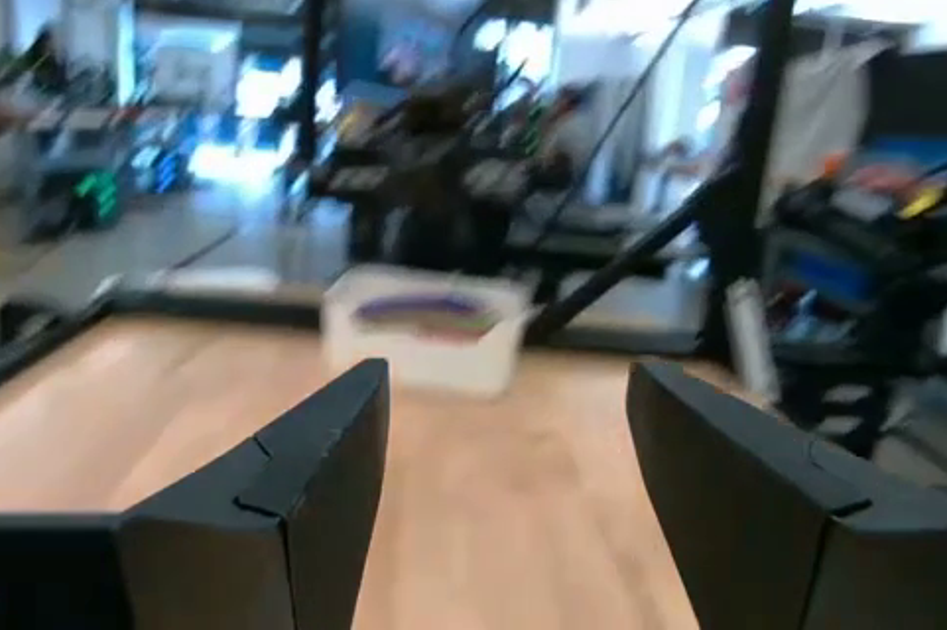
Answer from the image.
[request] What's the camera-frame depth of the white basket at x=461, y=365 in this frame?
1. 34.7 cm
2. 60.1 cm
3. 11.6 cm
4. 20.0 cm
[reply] 2.
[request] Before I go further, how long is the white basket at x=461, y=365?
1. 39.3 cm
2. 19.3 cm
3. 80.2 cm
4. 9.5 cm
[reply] 2.
